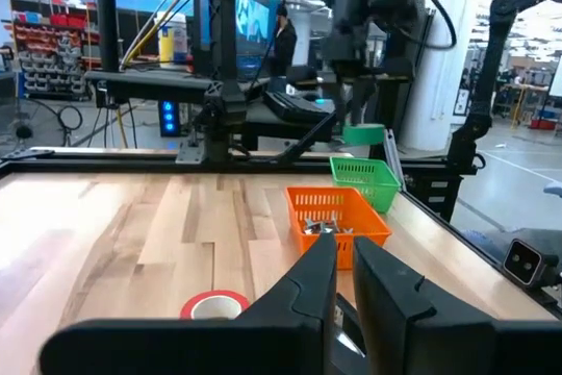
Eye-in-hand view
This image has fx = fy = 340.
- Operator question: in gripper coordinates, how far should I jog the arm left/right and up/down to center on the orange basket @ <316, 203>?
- Move the gripper 1 centimetre left and 14 centimetres down.
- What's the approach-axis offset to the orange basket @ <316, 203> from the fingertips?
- Something like 39 centimetres.
